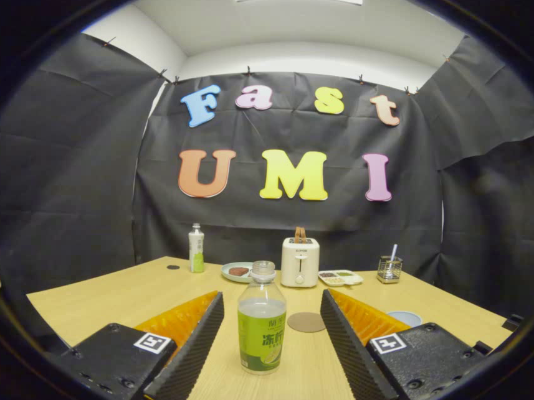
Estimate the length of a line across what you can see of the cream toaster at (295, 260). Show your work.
Actual size ≈ 11.6 cm
Endpoints: (281, 260), (318, 262)
Size in pixels = sqrt((318 - 281)^2 + (262 - 260)^2) = 37 px
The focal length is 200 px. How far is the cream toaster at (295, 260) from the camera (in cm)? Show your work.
Distance = focal length * actual size / size in pixels = 200 * 11.6 / 37 = 62.7 cm
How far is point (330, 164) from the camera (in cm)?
96.6
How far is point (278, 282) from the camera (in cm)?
66.6
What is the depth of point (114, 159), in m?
0.70
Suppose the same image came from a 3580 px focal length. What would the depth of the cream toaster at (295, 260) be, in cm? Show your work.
Distance = focal length * actual size / size in pixels = 3580 * 11.6 / 37 = 1122.4 cm
